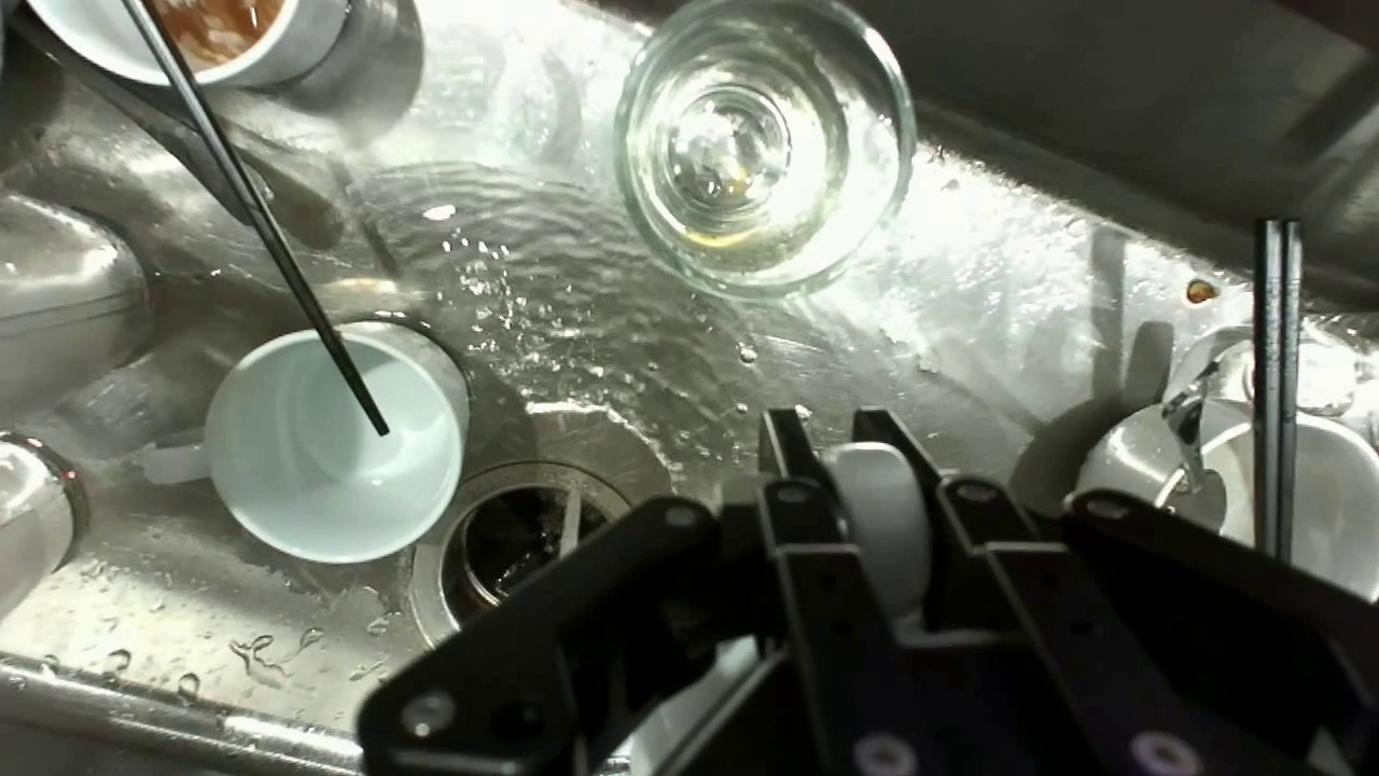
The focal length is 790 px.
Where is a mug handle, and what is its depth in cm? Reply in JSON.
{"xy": [175, 465], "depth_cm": 28.4}
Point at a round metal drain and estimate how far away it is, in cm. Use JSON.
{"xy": [481, 553], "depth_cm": 38.0}
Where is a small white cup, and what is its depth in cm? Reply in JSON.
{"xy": [337, 492], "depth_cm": 32.9}
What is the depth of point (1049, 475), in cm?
38.8
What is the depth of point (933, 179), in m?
0.344
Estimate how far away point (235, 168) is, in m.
0.253
